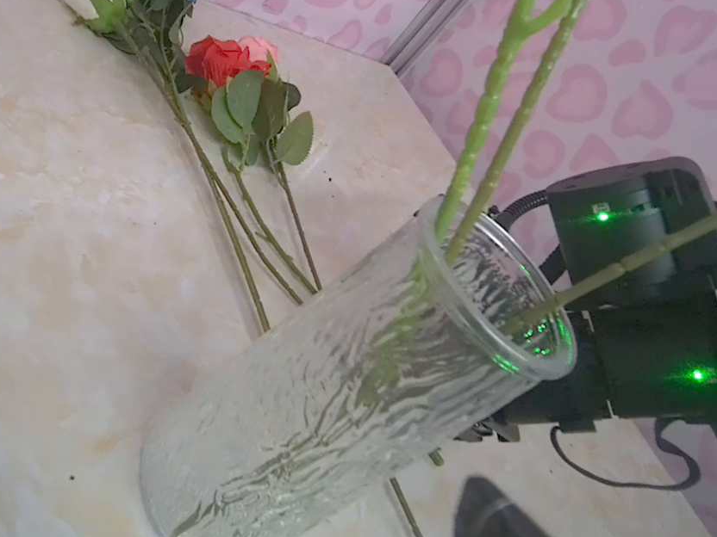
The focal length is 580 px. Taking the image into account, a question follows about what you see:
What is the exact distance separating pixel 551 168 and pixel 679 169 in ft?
1.70

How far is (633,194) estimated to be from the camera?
0.34 meters

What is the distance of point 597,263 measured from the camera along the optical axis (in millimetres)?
352

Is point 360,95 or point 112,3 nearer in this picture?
point 112,3

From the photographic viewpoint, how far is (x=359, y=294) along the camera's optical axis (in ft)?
0.74

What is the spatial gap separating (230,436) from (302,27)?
0.68 metres

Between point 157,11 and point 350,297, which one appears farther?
point 157,11

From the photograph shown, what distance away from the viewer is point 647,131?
2.567ft

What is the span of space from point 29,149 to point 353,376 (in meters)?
0.27

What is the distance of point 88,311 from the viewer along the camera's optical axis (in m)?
0.32

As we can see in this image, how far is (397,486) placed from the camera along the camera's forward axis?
429mm

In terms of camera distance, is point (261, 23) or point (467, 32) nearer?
point (261, 23)

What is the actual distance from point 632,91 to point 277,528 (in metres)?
0.70

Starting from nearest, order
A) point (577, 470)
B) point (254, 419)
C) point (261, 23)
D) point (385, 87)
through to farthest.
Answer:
point (254, 419) → point (577, 470) → point (261, 23) → point (385, 87)

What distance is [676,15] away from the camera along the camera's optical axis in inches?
29.93

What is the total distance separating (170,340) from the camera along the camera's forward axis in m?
0.35

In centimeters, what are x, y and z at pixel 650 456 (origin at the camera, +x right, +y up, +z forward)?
(27.6, -16.8, 71.5)

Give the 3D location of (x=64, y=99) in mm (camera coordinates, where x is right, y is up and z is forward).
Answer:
(-225, 120, 397)

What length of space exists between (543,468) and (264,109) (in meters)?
0.37

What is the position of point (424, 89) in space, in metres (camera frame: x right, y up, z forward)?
(0.098, 0.269, 0.954)

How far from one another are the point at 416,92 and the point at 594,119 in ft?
0.86

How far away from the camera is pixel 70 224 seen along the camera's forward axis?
1.129 feet

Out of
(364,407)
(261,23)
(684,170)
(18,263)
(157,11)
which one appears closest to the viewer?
(364,407)
